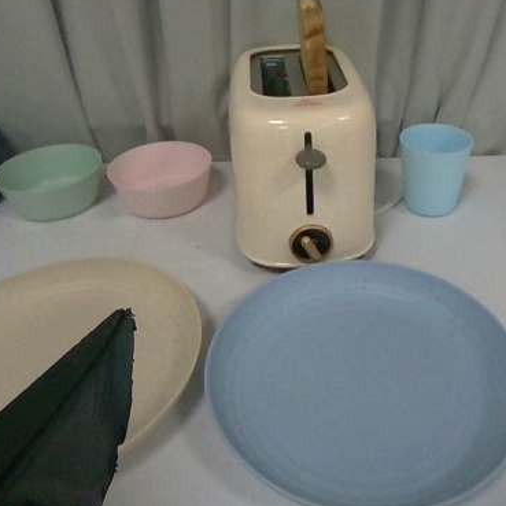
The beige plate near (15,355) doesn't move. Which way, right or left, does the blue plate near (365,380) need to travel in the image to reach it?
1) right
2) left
2
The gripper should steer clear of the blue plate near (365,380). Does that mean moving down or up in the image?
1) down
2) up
2
